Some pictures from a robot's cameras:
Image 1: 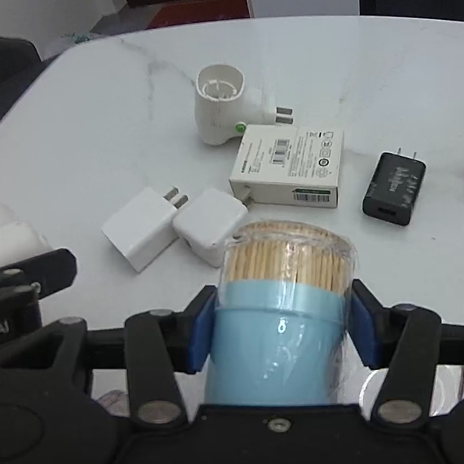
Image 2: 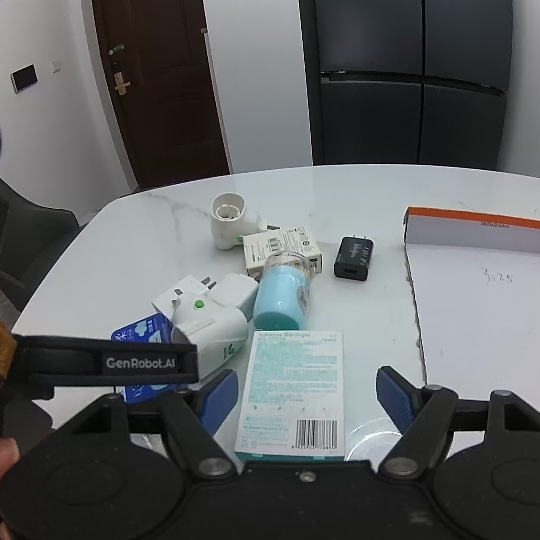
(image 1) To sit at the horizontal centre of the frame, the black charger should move left.
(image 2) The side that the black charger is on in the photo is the right.
